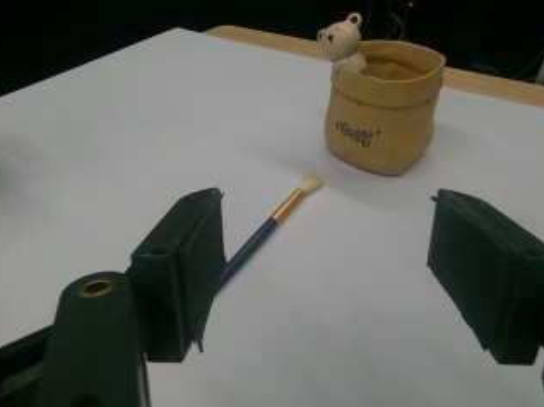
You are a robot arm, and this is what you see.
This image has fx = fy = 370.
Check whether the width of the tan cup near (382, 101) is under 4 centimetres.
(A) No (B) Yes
A
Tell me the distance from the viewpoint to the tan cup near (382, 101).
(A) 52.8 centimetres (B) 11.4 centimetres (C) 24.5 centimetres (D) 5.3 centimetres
C
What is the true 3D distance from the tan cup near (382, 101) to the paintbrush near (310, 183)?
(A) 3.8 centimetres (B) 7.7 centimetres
B
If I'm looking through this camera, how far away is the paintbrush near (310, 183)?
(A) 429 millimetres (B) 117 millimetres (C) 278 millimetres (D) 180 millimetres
C
